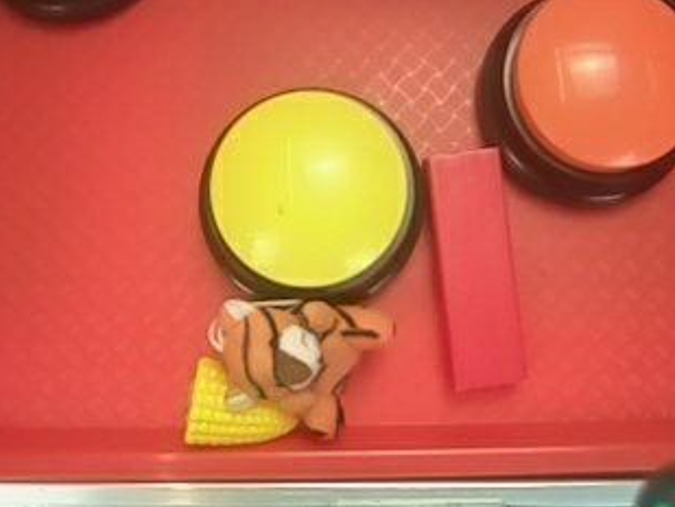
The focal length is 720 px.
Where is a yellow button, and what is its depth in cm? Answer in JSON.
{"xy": [309, 189], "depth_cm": 25.5}
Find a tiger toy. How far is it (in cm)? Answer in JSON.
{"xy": [300, 357], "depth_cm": 25.2}
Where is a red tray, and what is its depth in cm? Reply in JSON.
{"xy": [90, 335], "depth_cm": 28.2}
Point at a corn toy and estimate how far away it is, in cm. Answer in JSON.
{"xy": [223, 411], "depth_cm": 26.2}
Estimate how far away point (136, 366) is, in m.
0.28
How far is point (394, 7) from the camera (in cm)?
29.5
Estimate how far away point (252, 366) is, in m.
0.25
